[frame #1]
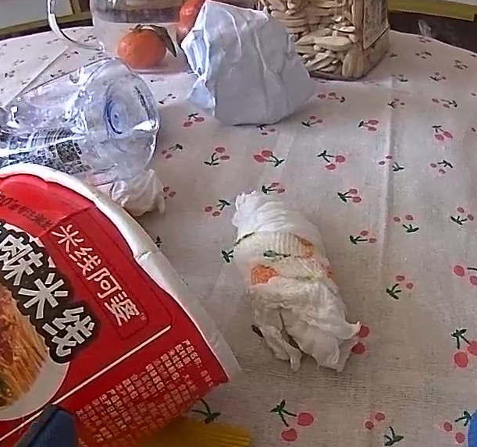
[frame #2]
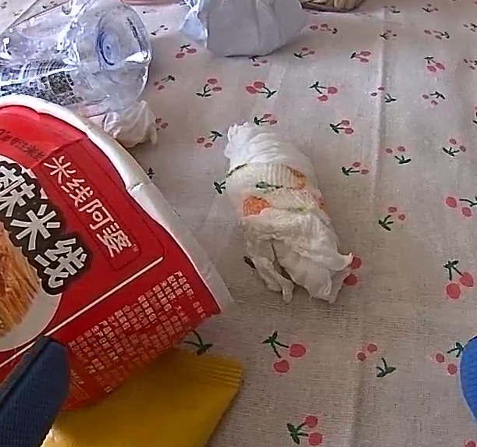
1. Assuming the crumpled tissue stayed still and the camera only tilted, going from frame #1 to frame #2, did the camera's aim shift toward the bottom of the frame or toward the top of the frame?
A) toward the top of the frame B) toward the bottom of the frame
B)
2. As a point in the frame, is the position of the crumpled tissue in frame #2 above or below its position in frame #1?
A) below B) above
B)
